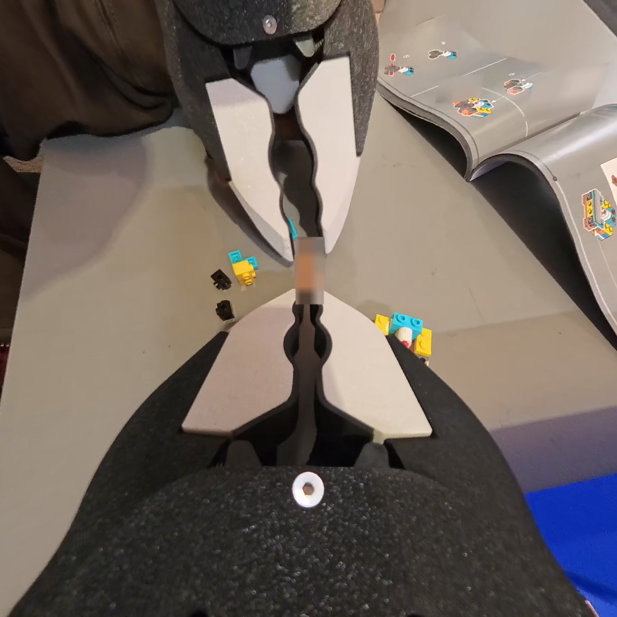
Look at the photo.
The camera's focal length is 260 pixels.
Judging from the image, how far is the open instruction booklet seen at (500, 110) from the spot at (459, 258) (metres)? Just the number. 0.127
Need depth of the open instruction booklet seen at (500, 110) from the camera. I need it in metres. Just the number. 0.202
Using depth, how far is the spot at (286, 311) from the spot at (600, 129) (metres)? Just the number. 0.260
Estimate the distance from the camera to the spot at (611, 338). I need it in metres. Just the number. 0.168
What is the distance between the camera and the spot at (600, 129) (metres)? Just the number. 0.182
